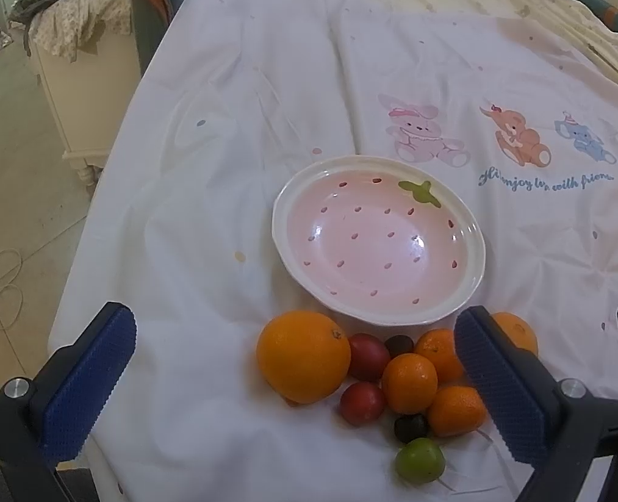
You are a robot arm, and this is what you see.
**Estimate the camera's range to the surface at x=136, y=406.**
21.0 cm

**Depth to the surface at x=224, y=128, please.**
38.4 cm

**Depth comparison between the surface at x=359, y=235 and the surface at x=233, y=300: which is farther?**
The surface at x=359, y=235

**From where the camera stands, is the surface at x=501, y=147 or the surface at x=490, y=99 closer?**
The surface at x=501, y=147

